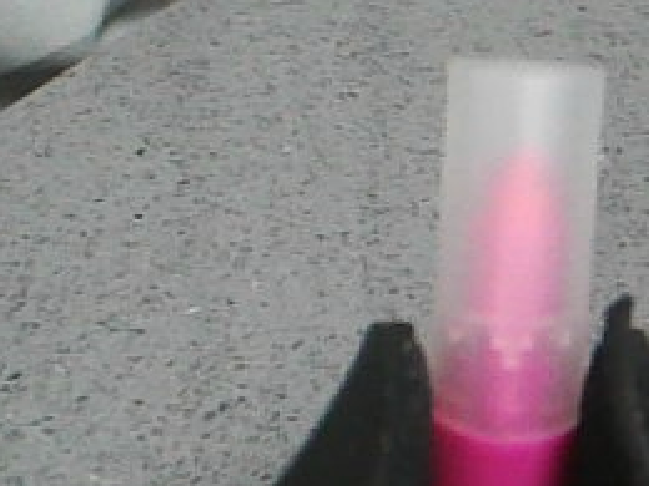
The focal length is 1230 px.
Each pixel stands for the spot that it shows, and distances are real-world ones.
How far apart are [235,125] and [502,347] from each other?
291 mm

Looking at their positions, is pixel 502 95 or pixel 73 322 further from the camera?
pixel 73 322

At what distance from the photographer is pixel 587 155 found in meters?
0.11

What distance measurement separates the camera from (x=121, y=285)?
0.35 metres

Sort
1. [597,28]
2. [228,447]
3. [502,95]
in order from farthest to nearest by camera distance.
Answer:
1. [597,28]
2. [228,447]
3. [502,95]

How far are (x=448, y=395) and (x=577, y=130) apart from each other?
0.082 feet

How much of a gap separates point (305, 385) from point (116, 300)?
0.06m

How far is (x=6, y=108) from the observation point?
1.311 feet

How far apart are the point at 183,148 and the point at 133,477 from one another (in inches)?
4.42

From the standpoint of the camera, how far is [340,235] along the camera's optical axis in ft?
1.16

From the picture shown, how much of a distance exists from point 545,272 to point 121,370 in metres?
0.23

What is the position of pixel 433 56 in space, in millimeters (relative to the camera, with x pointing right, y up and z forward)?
(35, 62, 406)

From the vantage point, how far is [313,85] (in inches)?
15.71

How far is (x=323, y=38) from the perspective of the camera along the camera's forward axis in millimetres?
416

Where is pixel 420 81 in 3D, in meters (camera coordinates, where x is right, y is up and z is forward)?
(0.030, 0.052, 0.398)

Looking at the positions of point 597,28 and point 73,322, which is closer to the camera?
point 73,322

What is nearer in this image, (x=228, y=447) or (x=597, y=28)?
(x=228, y=447)

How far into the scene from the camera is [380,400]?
9.8 cm

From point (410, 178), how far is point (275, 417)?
0.290 feet

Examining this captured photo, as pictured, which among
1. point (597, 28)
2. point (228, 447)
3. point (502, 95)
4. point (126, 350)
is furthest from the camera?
point (597, 28)

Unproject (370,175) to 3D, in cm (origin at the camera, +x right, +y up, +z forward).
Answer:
(1.3, 2.0, 36.9)

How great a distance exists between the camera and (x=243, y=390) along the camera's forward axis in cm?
32.0

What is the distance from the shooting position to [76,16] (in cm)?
45.5
